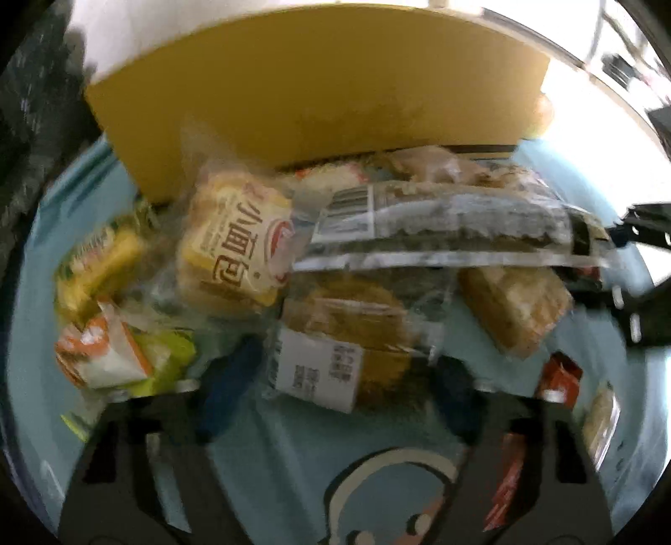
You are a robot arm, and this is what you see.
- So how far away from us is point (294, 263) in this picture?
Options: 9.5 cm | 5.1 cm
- 9.5 cm
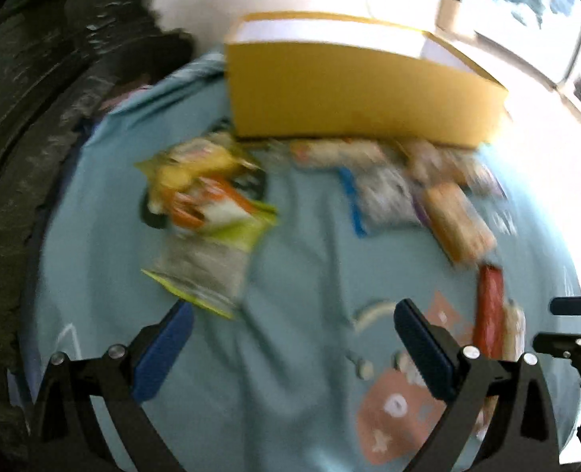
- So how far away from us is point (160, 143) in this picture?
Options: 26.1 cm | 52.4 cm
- 26.1 cm
